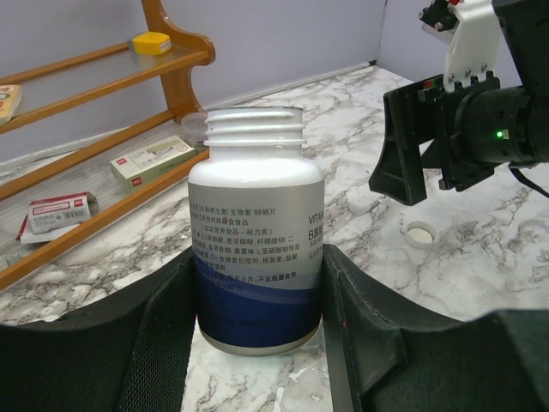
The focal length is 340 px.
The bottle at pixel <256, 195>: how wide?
4.5 centimetres

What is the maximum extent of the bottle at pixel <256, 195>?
8.2 centimetres

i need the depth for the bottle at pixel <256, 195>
10.2 centimetres

